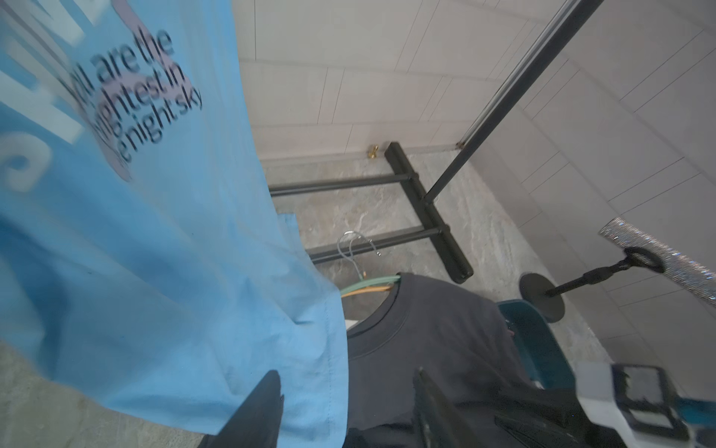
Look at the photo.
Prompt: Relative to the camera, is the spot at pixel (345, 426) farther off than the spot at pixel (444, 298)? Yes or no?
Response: no

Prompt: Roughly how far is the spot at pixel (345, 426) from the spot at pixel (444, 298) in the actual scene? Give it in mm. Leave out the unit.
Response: 210

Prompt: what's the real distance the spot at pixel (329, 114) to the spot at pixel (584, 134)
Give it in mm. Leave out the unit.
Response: 614

